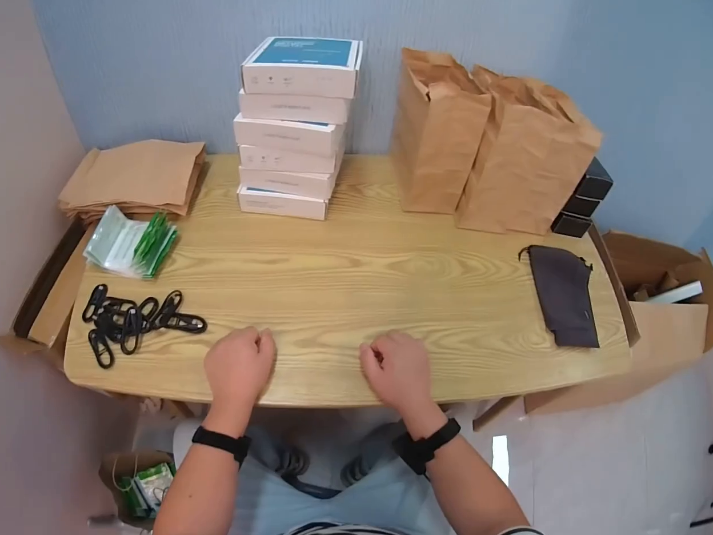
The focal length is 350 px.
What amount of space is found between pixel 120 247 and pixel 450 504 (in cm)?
72.4

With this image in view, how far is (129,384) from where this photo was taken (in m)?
0.447

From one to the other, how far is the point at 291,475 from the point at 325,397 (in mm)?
668

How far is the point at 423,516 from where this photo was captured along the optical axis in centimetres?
48.8

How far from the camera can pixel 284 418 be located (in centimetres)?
110.5

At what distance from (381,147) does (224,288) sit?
1.778 feet

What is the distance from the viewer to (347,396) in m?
0.505

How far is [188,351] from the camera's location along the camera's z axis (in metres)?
0.501

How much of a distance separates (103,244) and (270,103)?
1.364ft

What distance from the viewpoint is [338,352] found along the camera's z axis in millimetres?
538

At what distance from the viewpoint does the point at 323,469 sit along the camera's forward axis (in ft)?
3.449

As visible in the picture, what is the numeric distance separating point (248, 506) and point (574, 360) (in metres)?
0.671

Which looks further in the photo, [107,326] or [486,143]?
[486,143]

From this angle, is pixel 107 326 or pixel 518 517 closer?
pixel 518 517

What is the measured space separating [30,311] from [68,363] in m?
0.173

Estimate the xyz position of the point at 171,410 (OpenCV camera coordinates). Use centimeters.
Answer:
(-67.8, 53.7, 110.0)

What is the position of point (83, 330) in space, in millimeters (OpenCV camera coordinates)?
(-483, 110, 478)

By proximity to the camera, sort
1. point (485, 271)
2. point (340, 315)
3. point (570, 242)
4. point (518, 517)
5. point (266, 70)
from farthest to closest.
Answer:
point (570, 242) → point (485, 271) → point (340, 315) → point (266, 70) → point (518, 517)

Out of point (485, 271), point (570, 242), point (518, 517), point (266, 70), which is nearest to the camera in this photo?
point (518, 517)

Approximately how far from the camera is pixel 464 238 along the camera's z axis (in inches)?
28.36

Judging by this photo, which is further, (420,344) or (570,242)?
(570,242)

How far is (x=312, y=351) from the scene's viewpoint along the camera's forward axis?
1.762 feet

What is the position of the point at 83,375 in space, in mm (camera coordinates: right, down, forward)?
(-450, 180, 432)
